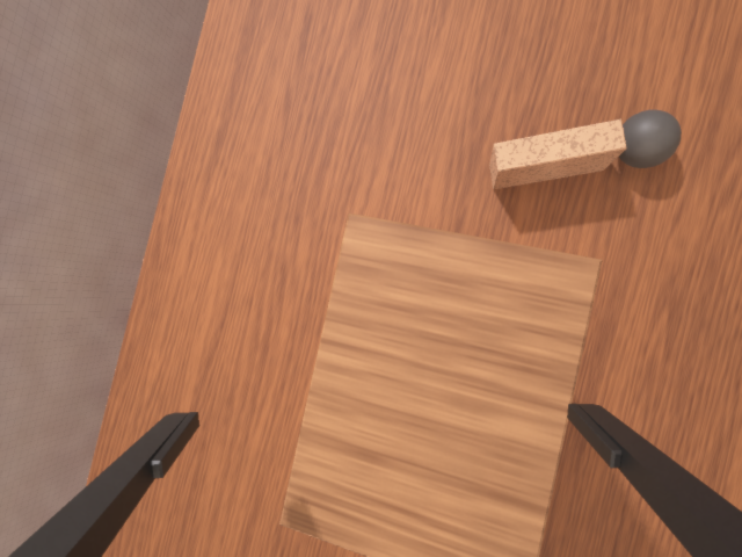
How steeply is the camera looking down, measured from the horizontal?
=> Around 77 deg.
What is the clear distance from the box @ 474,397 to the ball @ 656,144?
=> Around 11.8 cm.
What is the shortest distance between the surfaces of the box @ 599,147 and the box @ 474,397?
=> Around 7.4 cm.
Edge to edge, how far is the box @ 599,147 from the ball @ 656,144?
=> Around 0.5 cm.
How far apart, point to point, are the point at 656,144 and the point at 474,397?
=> Around 25.7 cm.
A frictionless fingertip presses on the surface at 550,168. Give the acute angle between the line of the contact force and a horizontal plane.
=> Around 0 deg.
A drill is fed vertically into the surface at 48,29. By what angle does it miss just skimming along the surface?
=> Around 0 deg.
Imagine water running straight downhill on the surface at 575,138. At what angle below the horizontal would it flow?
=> Around 0 deg.
